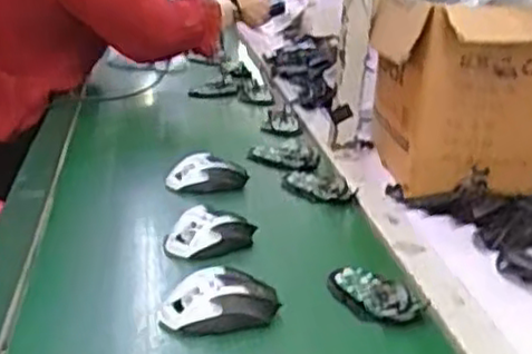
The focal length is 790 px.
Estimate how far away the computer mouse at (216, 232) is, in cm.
89.7
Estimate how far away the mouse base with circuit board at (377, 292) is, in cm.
79.9
